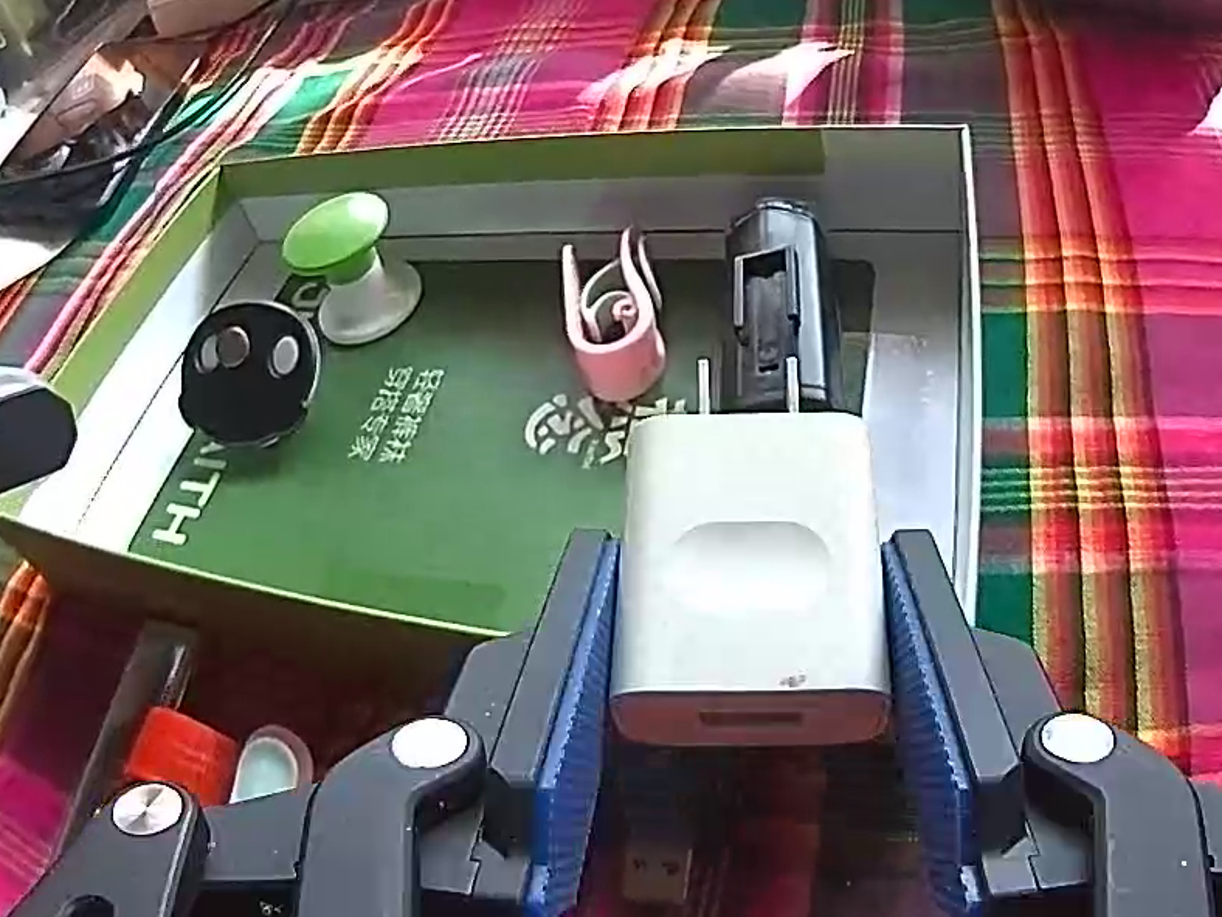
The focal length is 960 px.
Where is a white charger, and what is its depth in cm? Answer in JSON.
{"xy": [751, 568], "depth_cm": 11.2}
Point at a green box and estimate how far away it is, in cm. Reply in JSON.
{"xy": [903, 165], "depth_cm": 24.7}
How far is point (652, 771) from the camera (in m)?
0.158
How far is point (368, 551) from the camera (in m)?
0.211
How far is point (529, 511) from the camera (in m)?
0.214
